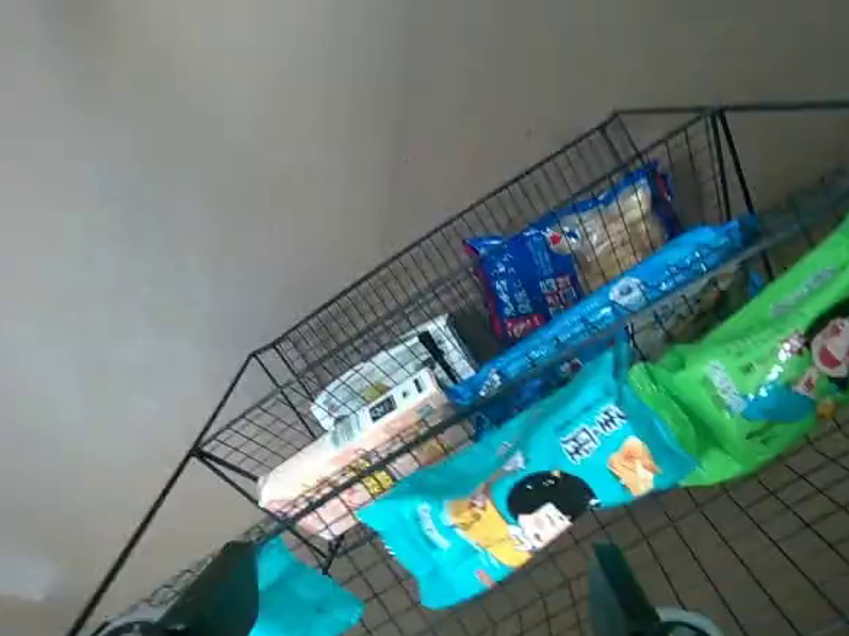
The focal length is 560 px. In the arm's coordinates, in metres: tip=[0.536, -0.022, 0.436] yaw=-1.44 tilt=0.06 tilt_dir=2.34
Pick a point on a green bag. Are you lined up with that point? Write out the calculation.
Green bag: pixel (827, 330)
Where the gripper would land: (444, 468)
Offset right in the image ≈ 0.126 m
Offset up in the image ≈ 0.056 m
Image right, in the arm's axes = (cos(yaw), sin(yaw)) = (cos(-1.44), sin(-1.44)) = (0.130, -0.991)
Image up, in the arm's axes = (-sin(yaw), cos(yaw)) = (0.991, 0.130)
Move = offset right × image right + offset up × image up = 0.126 × (0.130, -0.991) + 0.056 × (0.991, 0.130) = (0.072, -0.118) m
Target = tip + move = (0.536, -0.022) + (0.072, -0.118) = (0.608, -0.140) m
Distance to move = √(0.072² + (-0.118)²) = 0.138 m
Lined up (within 0.02 m)? 0.138 ≥ 0.02, so no
